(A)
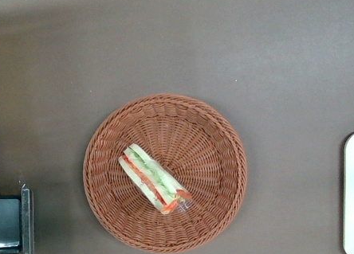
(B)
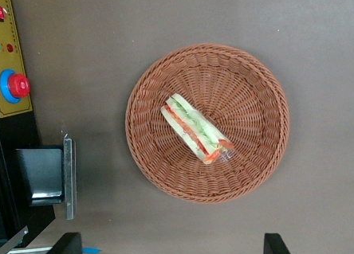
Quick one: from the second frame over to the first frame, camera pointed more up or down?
up
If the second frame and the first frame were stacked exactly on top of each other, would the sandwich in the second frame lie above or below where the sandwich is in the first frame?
above
